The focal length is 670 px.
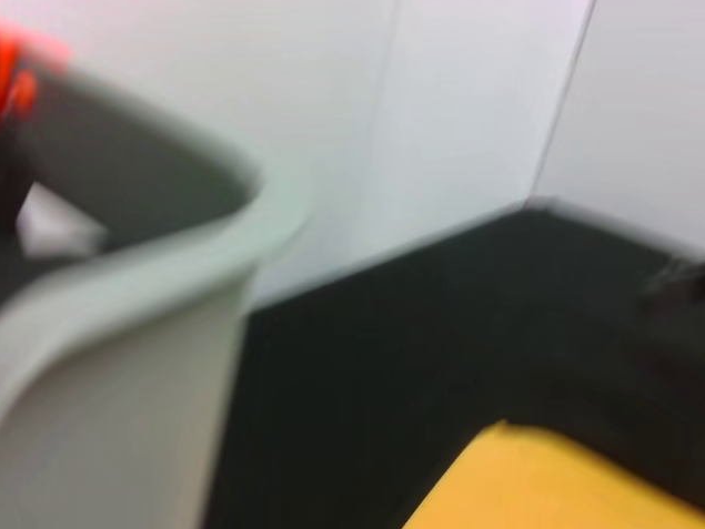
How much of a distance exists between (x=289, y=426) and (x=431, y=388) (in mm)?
106

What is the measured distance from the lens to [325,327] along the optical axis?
1.575 ft

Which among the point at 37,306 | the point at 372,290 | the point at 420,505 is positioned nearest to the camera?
the point at 37,306

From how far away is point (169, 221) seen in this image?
0.531ft

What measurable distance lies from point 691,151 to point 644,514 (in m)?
0.52

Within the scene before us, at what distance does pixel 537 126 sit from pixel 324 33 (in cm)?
42.2

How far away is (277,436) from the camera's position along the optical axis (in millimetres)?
364

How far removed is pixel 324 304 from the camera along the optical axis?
512mm

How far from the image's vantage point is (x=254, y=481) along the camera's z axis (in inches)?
13.02

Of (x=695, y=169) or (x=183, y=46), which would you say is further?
(x=695, y=169)

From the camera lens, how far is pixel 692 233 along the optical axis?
785mm

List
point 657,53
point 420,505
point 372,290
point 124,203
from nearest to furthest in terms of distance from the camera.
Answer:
point 124,203, point 420,505, point 372,290, point 657,53

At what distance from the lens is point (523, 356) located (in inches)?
19.58

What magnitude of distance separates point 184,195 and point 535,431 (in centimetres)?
32.3

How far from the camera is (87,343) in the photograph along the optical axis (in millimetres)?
86

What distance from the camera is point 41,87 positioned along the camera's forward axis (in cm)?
19.4

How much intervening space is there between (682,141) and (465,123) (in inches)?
11.01

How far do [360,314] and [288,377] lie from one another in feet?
0.35

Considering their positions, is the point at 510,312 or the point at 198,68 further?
the point at 510,312

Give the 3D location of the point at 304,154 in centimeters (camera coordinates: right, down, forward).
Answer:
(-3.4, -7.8, 48.1)

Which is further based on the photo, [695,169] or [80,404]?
[695,169]

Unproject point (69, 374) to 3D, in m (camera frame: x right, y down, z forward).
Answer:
(-0.036, 0.014, 0.087)

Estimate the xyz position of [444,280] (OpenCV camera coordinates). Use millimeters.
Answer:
(81, 14, 597)
